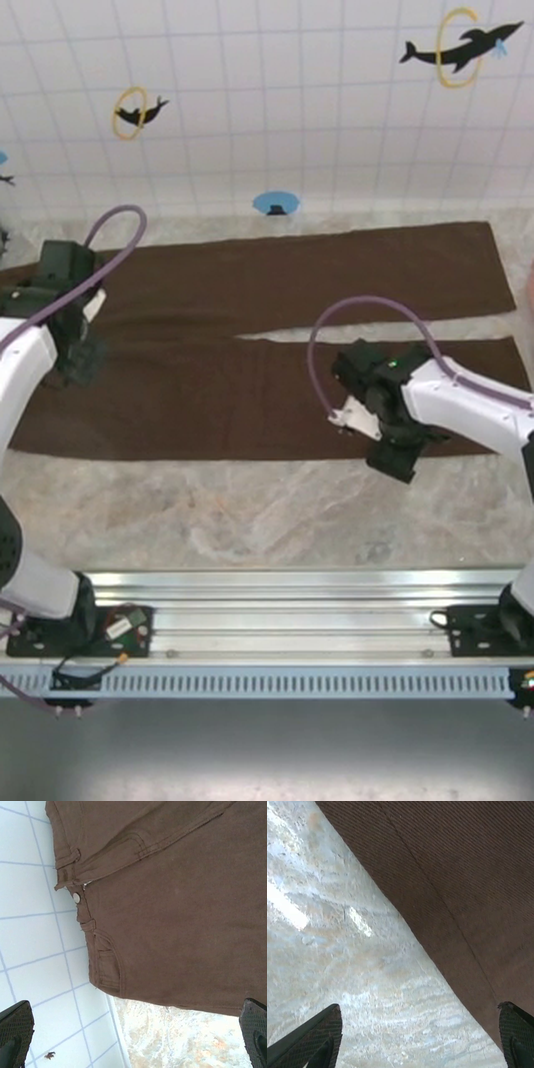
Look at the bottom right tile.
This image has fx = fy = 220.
Prompt: Which way, and how far, should the hand shift sideways to be centered on the pants at pixel (487, 883)? No need to be exact. Spell it out.
Response: four centimetres right

Prompt: What's the forward offset of the pants at pixel (487, 883) from the fingertips along the tool axis? No need to be exact. Spell it out.
Response: five centimetres

